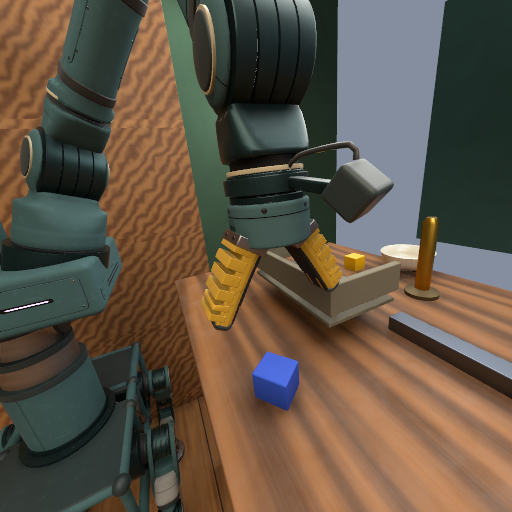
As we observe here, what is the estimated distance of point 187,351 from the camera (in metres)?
1.07

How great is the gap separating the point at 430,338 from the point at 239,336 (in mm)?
287

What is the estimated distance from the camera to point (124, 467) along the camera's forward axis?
469mm

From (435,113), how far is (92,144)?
386.1 cm

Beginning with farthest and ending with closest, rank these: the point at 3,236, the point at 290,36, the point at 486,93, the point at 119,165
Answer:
the point at 486,93 → the point at 119,165 → the point at 3,236 → the point at 290,36

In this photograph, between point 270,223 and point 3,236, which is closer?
point 270,223

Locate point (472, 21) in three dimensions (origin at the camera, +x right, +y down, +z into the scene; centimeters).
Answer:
(228.8, -247.8, 235.0)

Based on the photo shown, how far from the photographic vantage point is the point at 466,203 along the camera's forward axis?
272.4cm

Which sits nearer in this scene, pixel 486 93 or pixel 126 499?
pixel 126 499

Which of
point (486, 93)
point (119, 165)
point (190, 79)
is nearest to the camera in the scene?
point (119, 165)

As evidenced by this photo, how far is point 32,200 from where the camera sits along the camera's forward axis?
384mm

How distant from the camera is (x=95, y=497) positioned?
1.404ft

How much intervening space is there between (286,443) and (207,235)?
1.46 metres

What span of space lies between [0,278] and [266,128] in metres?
0.47

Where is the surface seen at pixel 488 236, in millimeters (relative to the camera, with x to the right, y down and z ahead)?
(2725, -229, 2607)

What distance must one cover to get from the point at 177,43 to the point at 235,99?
162.3cm

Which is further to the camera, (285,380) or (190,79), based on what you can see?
(190,79)

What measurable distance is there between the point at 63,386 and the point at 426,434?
66.0 cm

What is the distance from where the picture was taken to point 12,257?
37.7cm

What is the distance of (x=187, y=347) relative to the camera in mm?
1069

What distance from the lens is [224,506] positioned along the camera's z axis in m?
0.76

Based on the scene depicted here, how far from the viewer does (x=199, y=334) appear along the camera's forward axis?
41.2 cm

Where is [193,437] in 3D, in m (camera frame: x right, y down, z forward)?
(-0.276, 0.803, 0.984)
